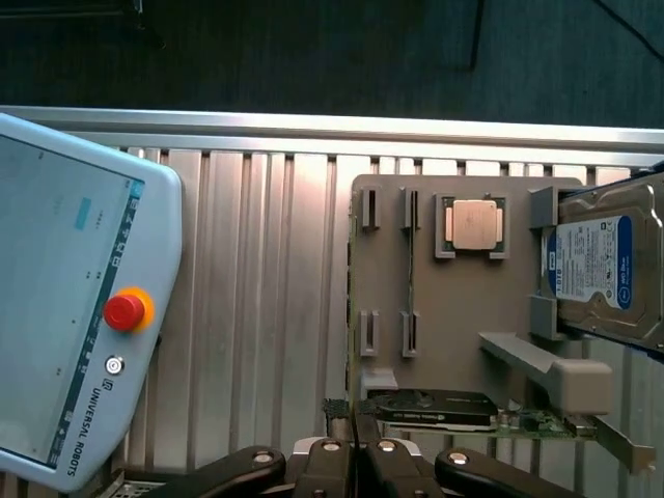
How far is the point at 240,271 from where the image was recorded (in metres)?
0.383

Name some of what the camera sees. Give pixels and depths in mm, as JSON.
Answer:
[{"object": "tray", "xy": [457, 302], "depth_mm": 367}, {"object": "slatted table", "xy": [271, 291], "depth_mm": 380}, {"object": "hard drive", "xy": [607, 271], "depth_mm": 269}, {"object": "teach pendant", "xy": [74, 310], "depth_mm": 352}, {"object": "processor chip", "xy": [472, 224], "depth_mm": 355}, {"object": "broader green card", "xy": [538, 421], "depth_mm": 301}]

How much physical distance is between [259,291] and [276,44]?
43.42 inches

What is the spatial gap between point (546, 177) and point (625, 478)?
0.931 feet

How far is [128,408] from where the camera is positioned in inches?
13.59

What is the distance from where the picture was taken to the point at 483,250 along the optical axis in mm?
364

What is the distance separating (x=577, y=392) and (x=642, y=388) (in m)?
0.210

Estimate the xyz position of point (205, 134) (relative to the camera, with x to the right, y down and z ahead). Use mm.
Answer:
(-120, -114, 389)

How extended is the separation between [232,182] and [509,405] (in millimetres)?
311

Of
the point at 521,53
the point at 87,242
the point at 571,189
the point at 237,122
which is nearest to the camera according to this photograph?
the point at 571,189

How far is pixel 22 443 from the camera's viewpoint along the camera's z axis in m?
0.355

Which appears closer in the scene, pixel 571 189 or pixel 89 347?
pixel 571 189

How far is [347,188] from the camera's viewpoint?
1.245 feet

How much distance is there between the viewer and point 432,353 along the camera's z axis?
366mm

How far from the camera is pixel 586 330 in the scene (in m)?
0.293

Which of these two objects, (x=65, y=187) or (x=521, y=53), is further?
(x=521, y=53)

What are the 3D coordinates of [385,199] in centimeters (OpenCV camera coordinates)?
(4.9, -4.9, 37.3)

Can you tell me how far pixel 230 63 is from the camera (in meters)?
1.245
